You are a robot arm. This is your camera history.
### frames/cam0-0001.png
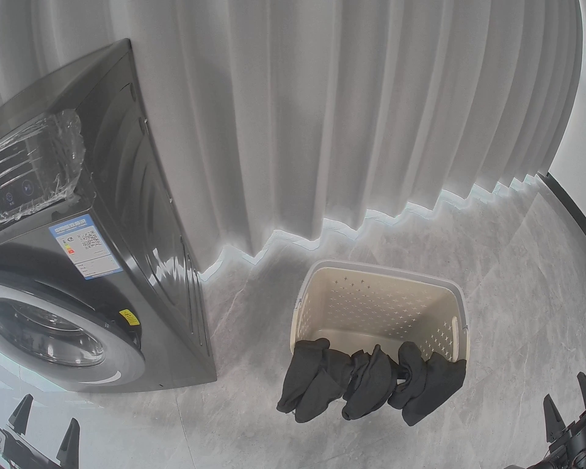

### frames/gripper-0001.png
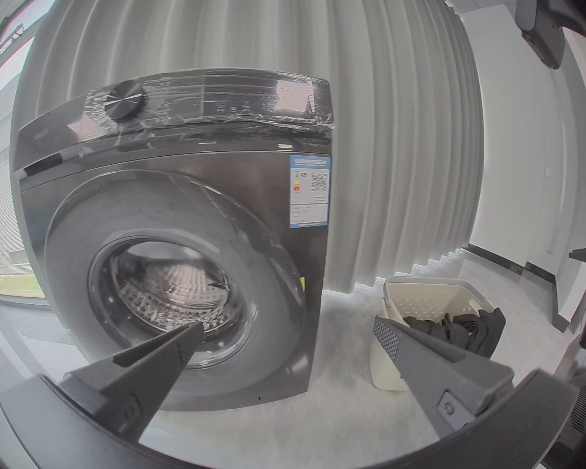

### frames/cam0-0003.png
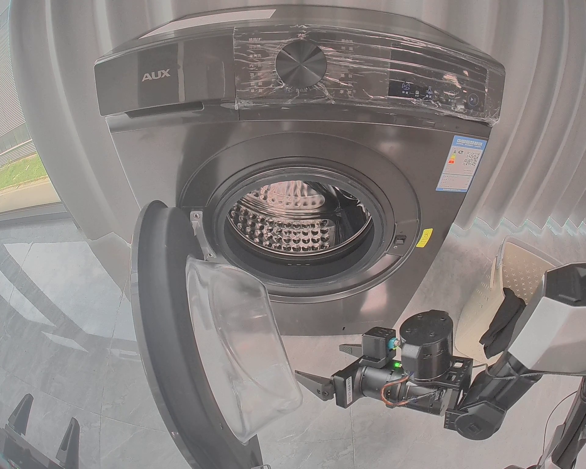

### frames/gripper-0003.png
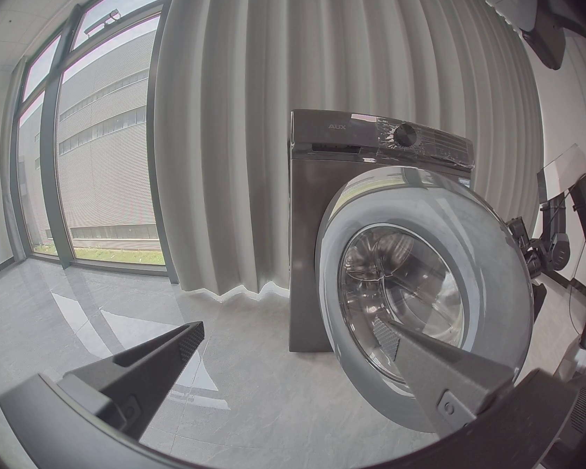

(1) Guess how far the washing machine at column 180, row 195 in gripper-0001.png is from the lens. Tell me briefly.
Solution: Looks like 19.2 cm.
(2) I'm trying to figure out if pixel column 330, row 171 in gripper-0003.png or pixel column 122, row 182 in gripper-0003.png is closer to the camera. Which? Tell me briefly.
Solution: It looks like pixel column 330, row 171 in gripper-0003.png is nearer.
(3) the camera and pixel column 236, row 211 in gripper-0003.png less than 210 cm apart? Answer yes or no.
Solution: yes
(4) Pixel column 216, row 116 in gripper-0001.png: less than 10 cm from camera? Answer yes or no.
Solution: no
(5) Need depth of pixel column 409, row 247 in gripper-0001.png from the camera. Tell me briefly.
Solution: It's 115.5 cm away.
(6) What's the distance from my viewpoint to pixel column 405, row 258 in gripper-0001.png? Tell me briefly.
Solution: It's 118.6 cm away.
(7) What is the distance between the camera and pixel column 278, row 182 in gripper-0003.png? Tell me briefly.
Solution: Roughly 83.7 cm.
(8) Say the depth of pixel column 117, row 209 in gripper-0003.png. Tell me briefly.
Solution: 105.8 cm from the camera.
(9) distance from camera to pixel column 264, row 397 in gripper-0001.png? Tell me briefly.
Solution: Looks like 43.7 cm.
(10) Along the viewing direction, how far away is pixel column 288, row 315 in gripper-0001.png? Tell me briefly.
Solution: About 28.7 cm.
